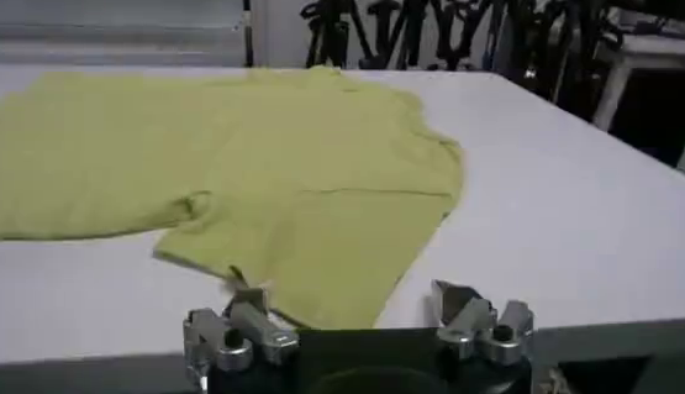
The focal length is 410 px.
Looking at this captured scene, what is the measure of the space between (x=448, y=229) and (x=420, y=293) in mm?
79

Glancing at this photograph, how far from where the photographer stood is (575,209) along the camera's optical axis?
1.128 ft

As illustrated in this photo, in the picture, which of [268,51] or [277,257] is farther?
[268,51]

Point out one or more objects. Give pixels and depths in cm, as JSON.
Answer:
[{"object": "T-shirt", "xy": [305, 240], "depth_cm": 28.2}]

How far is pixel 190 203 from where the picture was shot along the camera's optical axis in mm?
297

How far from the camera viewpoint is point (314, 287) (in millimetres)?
247

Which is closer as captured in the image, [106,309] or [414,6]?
[106,309]

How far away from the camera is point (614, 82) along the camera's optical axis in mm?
1318

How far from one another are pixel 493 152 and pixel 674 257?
192 mm

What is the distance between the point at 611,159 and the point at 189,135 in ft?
1.48

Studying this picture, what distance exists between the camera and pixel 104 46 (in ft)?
3.70

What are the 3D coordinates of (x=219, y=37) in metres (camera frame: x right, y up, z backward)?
(-0.377, 0.485, -1.261)

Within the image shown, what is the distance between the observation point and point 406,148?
0.42 meters

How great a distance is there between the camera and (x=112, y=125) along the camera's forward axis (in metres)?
0.45

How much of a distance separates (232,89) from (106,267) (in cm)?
38.2

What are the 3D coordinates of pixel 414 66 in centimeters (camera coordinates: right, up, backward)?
(23.8, 43.3, -136.6)

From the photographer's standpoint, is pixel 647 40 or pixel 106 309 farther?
pixel 647 40

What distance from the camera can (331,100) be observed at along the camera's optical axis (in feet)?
1.83
